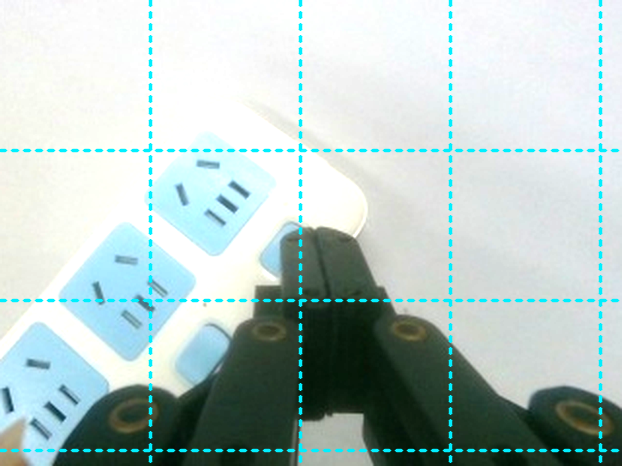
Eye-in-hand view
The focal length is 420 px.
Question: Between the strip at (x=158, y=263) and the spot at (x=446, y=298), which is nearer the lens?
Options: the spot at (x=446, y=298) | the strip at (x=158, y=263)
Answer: the strip at (x=158, y=263)

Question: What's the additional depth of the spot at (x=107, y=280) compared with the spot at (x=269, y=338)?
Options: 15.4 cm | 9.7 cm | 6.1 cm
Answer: 6.1 cm

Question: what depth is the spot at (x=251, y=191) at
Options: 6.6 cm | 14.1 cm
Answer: 14.1 cm

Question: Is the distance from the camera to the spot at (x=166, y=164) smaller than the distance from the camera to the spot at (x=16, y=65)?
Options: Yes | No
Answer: Yes

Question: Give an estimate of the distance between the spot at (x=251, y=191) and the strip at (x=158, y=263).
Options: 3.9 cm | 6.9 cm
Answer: 3.9 cm

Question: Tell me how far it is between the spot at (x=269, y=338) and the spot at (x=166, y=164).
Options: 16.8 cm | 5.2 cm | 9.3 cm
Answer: 9.3 cm

